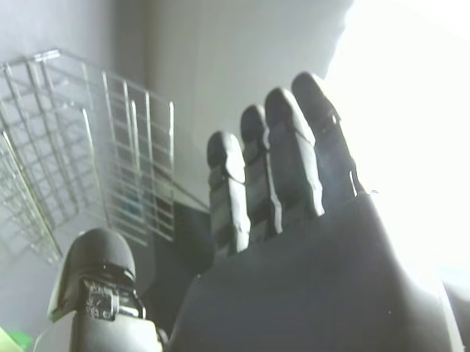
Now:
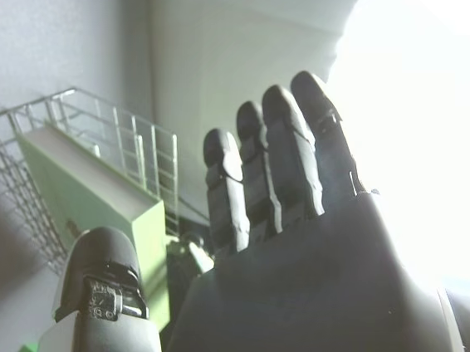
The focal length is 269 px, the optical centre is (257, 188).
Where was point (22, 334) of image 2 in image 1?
[3, 321]
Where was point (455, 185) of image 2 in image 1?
[456, 170]
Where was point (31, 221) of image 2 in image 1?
[13, 198]
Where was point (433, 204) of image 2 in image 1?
[433, 190]
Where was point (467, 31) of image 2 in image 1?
out of view
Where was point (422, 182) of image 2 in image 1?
[423, 166]
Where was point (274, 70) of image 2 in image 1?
[277, 42]
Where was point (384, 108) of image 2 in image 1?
[391, 87]
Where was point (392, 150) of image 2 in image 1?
[395, 133]
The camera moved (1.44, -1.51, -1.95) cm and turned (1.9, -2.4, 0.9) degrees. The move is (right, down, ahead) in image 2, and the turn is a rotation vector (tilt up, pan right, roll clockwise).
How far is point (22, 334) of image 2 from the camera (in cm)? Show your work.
Same point in image 1: (3, 321)
Lens distortion: too large to triangulate
Estimated depth ≈ 39.5 cm
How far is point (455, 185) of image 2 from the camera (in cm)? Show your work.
Same point in image 1: (456, 170)
Lens distortion: small
Without the rotation = (456, 170) rotated by (-1.9, 2.4, -0.9) degrees = (473, 175)
Parallax in x = 473 − 455 = 18 px
Pixels from centre = 473 − 257 = 216 px
Depth = (focal length × move right − pixels from centre × move ahead) / parallax = (269 × 1.44 − 216 × (-1.95)) / 18 = (387.36 − (-421.2)) / 18 = 808.56 / 18 = 44.9 cm
